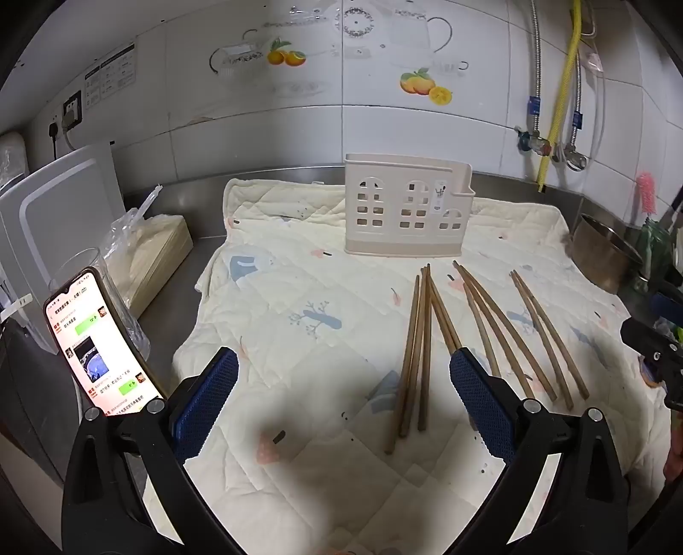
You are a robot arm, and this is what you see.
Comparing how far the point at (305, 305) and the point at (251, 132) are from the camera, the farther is the point at (251, 132).
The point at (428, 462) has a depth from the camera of 16.0 cm.
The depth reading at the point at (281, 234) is 42.3 cm.
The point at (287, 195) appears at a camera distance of 41.5 cm.
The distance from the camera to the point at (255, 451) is 16.6 cm.
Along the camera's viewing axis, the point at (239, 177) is 41.4 cm out.
